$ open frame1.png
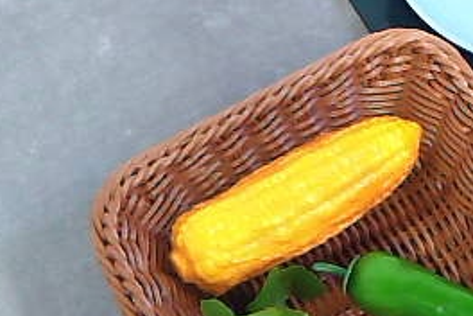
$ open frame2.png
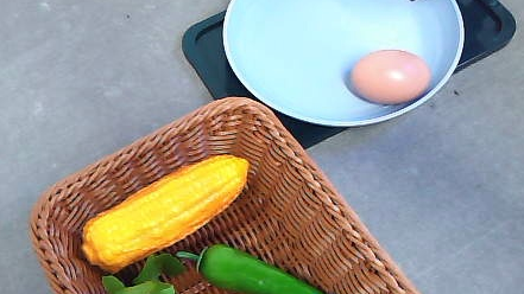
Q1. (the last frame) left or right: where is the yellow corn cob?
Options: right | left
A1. left

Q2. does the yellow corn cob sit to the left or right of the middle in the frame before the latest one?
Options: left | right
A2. right

